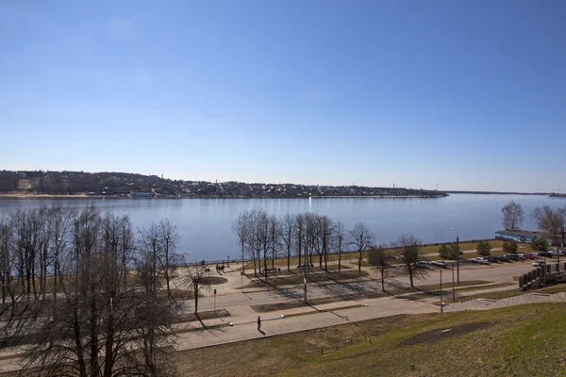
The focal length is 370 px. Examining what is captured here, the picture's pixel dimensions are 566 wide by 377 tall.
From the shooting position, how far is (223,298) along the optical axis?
35062 mm

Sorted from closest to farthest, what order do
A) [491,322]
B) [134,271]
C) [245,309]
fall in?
1. [491,322]
2. [245,309]
3. [134,271]

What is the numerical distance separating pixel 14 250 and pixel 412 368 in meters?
34.5

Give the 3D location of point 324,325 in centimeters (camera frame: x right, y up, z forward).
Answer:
(302, -986, 2670)

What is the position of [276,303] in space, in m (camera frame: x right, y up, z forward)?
(-0.55, -10.20, 33.06)

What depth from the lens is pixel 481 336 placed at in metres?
15.1

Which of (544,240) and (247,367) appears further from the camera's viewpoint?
(544,240)

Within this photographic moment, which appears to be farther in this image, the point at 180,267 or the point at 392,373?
the point at 180,267

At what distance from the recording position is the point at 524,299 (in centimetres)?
2870

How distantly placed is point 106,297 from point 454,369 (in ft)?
43.3

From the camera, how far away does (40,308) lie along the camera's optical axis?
25.2 meters

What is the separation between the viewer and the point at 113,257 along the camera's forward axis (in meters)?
21.0

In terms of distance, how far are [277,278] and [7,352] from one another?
27.1m

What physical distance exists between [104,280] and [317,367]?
1062cm

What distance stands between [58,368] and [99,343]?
5.14 feet

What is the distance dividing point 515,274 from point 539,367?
42221 millimetres

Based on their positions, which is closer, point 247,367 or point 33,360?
point 33,360

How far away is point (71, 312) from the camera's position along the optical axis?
563 inches

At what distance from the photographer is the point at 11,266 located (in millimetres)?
33844

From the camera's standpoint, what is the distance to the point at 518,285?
131ft

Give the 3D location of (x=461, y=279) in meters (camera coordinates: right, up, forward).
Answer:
(21.19, -10.79, 44.06)

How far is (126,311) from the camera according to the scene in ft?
46.8

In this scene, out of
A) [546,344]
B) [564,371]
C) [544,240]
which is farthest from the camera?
[544,240]
